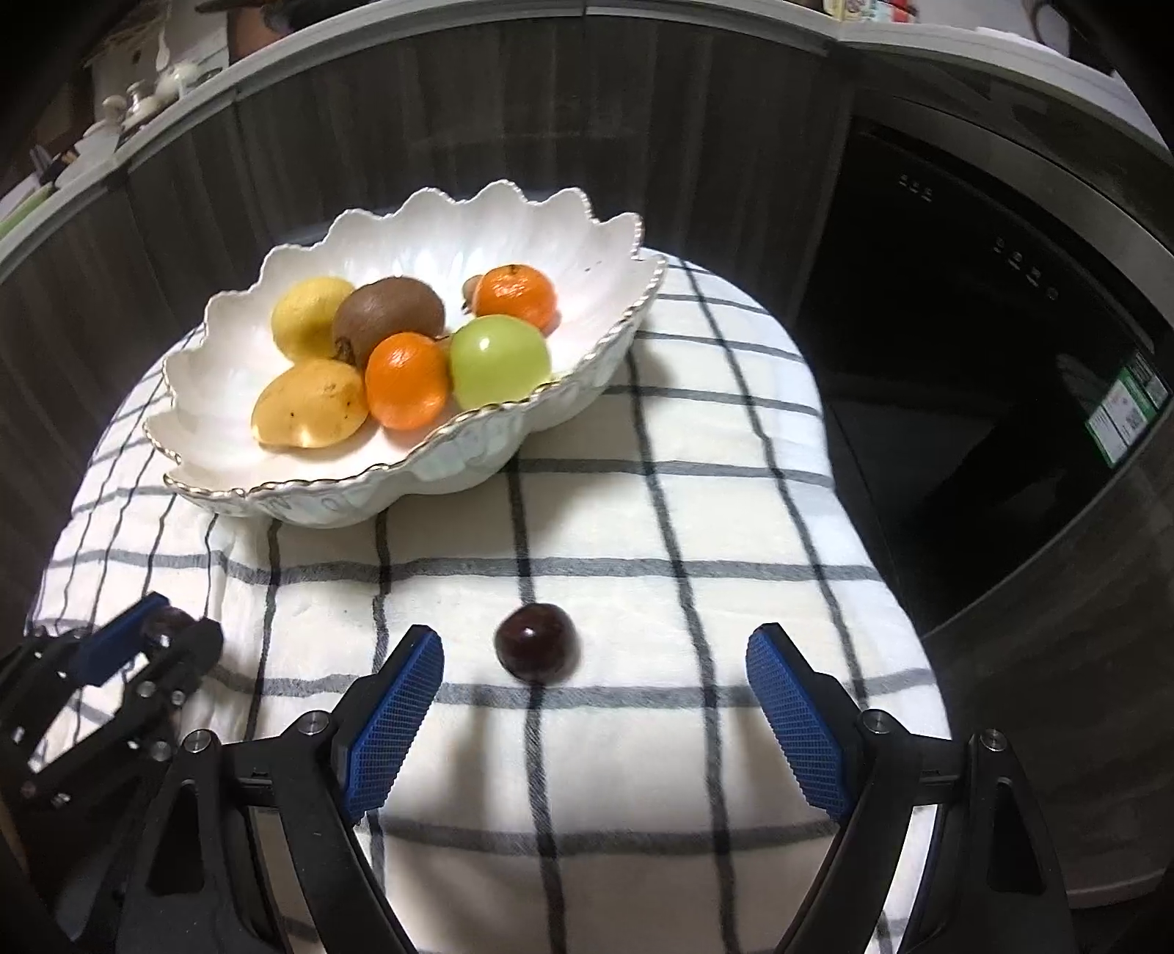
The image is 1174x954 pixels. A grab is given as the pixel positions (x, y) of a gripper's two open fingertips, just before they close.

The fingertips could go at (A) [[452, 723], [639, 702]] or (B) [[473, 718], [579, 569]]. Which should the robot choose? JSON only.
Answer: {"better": "B", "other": "misses"}

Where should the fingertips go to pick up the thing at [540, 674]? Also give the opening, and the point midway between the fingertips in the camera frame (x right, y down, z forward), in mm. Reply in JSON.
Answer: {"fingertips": [[470, 672], [605, 627]], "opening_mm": 50, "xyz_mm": [-20, 51, 151]}

